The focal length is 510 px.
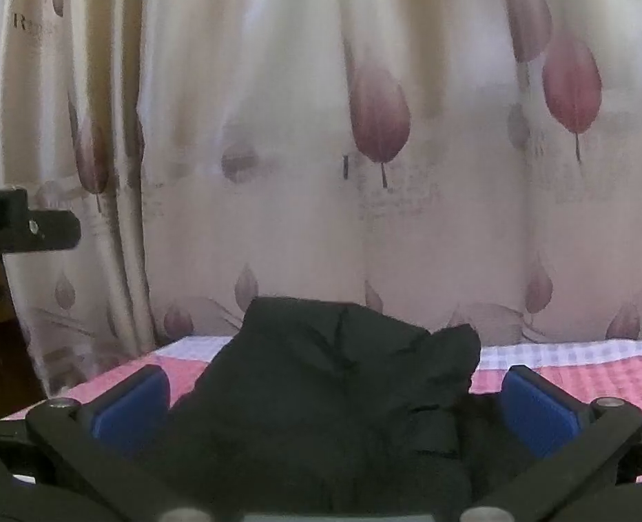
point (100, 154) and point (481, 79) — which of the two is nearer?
point (481, 79)

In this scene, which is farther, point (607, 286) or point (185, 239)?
point (185, 239)

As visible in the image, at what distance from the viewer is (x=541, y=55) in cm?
64.4

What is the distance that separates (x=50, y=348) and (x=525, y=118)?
1118mm

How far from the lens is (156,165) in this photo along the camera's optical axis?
0.947 meters

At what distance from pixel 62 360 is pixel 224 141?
2.213 ft

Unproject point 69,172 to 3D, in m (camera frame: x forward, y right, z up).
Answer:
(1.062, -0.571, 0.196)

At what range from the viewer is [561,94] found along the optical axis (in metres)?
0.639

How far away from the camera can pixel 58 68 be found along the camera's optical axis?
40.41 inches

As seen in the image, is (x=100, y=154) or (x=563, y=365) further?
(x=100, y=154)

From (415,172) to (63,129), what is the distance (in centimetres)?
79.8

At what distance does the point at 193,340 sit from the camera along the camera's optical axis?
3.053ft

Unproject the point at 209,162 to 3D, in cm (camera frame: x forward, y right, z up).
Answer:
(92.4, -20.5, 18.0)

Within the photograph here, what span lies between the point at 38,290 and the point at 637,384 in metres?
1.181

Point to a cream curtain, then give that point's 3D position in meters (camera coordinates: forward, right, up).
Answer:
(343, 64), at (0.814, 0.036, 0.326)

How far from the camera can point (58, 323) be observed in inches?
43.60

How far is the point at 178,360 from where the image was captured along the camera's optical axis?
2.660ft

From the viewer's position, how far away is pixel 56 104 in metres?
1.037
